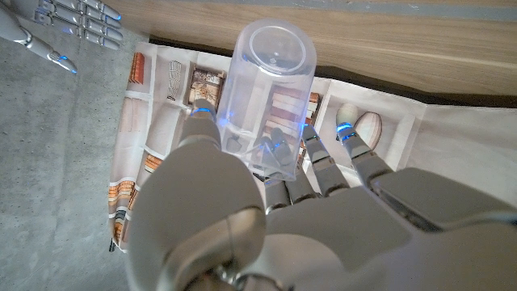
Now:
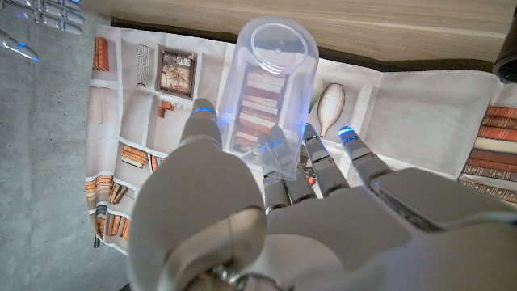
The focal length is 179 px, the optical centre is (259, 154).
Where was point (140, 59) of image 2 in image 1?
[172, 74]
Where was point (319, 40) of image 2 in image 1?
[358, 67]
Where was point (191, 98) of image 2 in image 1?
hidden
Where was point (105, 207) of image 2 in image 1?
[124, 212]
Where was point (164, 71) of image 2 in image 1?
[193, 87]
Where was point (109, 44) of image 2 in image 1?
[146, 59]
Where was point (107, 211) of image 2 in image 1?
[125, 216]
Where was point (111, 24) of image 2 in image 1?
[150, 41]
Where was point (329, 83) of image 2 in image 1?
[364, 111]
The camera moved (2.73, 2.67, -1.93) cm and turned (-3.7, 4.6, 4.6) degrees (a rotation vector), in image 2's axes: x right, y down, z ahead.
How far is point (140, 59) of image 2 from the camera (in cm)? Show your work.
Same point in image 1: (172, 74)
Lens distortion: small, but non-square pixels can throw off triangulation
Estimated depth ≈ 66.2 cm
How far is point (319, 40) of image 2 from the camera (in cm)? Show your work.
Same point in image 1: (358, 67)
Lens distortion: small, but non-square pixels can throw off triangulation
Estimated depth ≈ 42.9 cm
